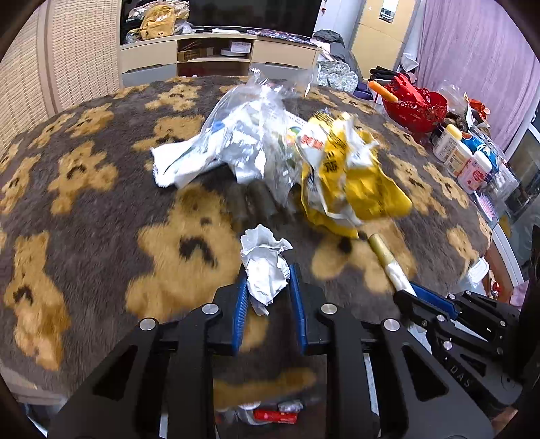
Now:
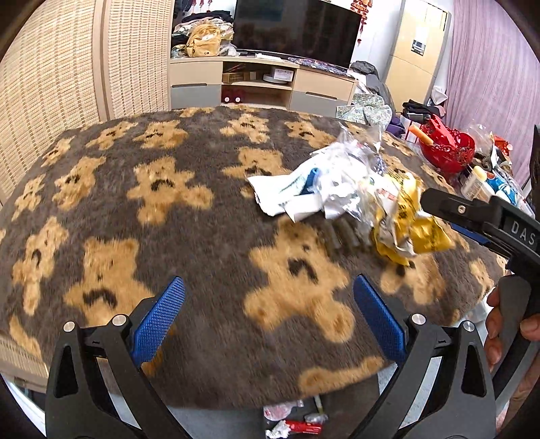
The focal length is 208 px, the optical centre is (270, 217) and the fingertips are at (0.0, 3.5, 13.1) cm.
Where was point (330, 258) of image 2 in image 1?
[236, 233]
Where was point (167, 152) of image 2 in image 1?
[88, 137]
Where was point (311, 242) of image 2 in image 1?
[214, 215]
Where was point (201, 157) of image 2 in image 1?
[117, 136]
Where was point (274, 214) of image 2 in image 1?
[168, 183]
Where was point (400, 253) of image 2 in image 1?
[338, 222]
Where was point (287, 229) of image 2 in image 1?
[186, 201]
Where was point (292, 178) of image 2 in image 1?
[196, 139]
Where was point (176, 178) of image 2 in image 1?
[89, 162]
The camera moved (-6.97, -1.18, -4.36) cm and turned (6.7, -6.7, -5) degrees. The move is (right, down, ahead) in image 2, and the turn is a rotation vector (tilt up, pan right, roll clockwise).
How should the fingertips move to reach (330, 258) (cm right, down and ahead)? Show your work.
Match in image 1: (236, 233)
Lens distortion: small
Without the rotation = (236, 233) rotated by (-6.7, 6.7, 5) degrees = (258, 255)
Disparity in x = 258 - 330 = -72 px
Pixels from centre = 258 - 270 = -12 px
Depth = (focal length · move right - pixels from centre · move ahead) / disparity = (208 · (-6.97) - (-12) · (-4.36)) / (-72) = (-1449.76 - 52.32) / (-72) = -1502.08 / (-72) = 20.9 cm
Right of the camera ≈ 6.2 cm
Down from the camera ≈ 4.3 cm
From the fingertips = (right, down, depth) - fingertips = (6.2, 4.3, 20.9) - (0.0, 3.5, 13.1) = (6.2, 0.8, 7.8) cm
Between the fingers? no
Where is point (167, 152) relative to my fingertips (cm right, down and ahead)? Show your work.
Match in image 1: (88, 137)
Lens distortion: too large to triangulate
Depth by eye ≈ 28.9 cm
Right of the camera ≈ -16.4 cm
Down from the camera ≈ -10.2 cm
From the fingertips = (right, down, depth) - fingertips = (-16.4, -10.2, 28.9) - (0.0, 3.5, 13.1) = (-16.4, -13.7, 15.8) cm
Between the fingers? no
